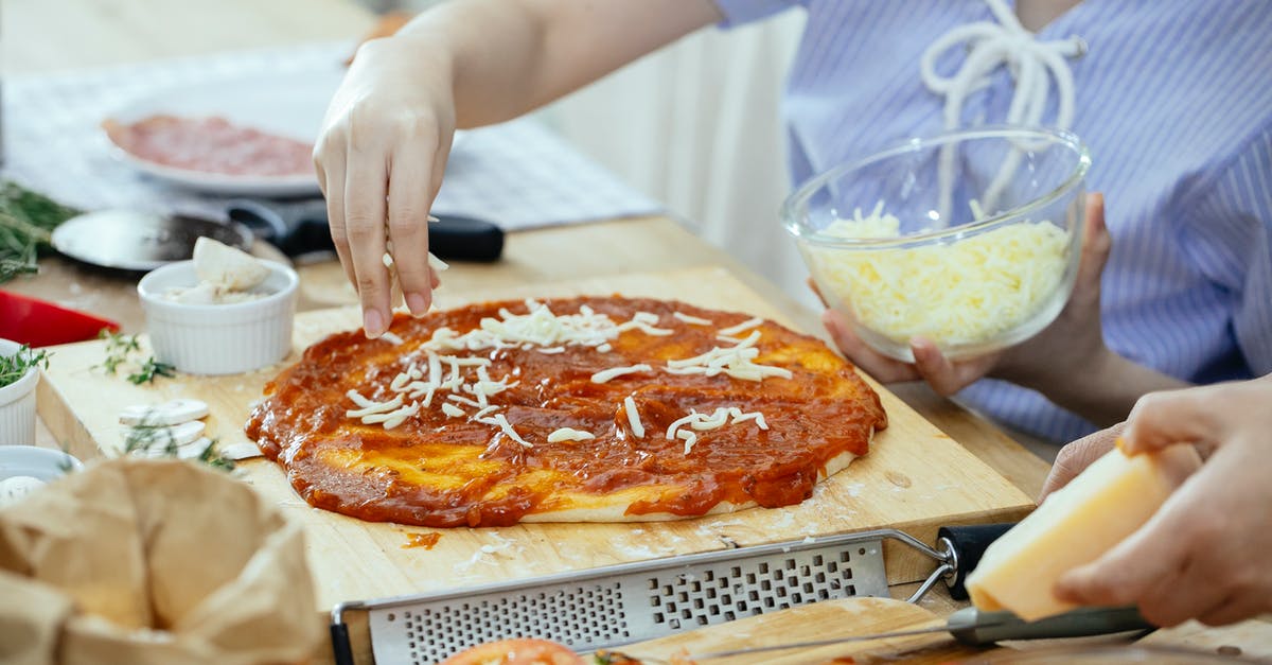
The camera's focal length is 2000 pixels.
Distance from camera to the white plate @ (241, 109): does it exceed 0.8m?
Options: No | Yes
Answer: Yes
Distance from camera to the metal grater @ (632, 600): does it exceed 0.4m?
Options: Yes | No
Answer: Yes
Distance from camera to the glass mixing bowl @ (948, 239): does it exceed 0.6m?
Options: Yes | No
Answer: Yes
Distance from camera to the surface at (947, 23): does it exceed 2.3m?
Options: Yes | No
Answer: No
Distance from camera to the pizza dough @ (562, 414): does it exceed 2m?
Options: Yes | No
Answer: No
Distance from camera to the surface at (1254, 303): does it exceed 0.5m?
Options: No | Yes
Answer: Yes
